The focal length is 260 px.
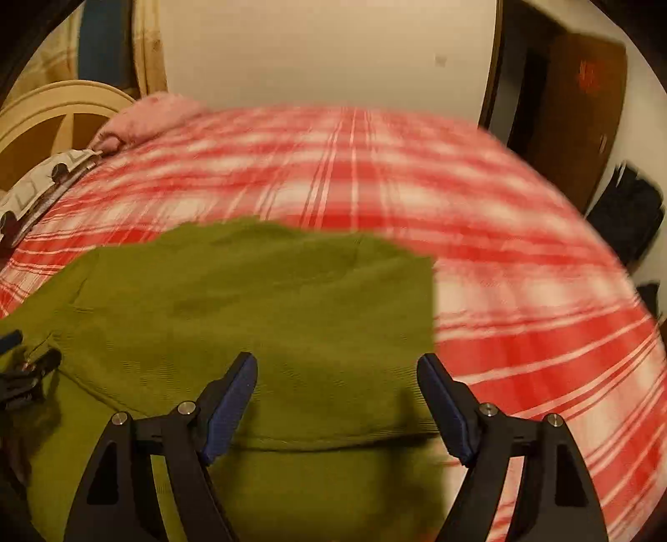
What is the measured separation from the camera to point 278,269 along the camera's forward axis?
21.5cm

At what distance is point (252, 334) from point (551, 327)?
0.938 ft

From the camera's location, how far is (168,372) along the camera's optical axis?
144 mm

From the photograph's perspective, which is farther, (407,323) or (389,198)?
(389,198)

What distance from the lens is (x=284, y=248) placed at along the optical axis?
0.23 metres

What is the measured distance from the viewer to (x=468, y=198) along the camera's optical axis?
359mm

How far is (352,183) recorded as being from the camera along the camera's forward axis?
349 mm

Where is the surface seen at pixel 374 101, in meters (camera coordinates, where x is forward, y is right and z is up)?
(1.529, 0.283, 1.375)

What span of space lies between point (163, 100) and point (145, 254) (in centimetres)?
120.3

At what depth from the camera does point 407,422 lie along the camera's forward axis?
12.7cm

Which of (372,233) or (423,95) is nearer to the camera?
(372,233)

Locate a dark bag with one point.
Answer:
[625,221]

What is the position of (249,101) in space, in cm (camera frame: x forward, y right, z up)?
(139.7, -62.2, 132.2)

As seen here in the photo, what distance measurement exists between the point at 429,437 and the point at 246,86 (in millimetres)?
2018

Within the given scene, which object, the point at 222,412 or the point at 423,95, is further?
the point at 423,95

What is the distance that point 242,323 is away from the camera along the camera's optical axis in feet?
0.57

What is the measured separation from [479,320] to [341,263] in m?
0.13

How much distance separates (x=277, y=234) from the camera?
9.84 inches
